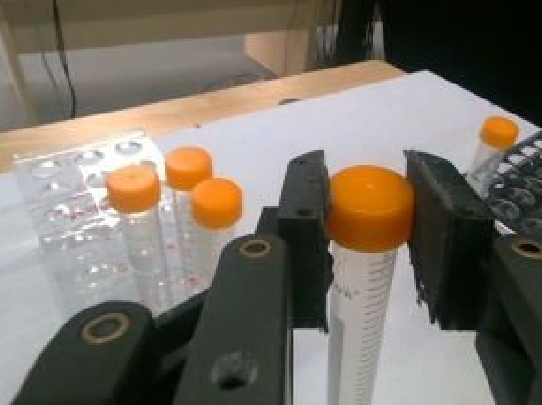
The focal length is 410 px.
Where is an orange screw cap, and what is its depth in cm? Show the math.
Pixel: (132, 182)
Edges: (129, 165), (137, 210)
Span in the image = √((137 − 129)² + (210 − 165)²) = 46 px
Physical span ≈ 2.0 cm
Depth = focal length × physical span ÷ span in the image = 410 × 2.0 ÷ 46 = 17.8 cm
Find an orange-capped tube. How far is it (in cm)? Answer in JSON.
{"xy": [370, 220], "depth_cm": 9.4}
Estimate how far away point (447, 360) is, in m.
0.255
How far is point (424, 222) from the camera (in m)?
0.091
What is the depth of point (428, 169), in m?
0.095
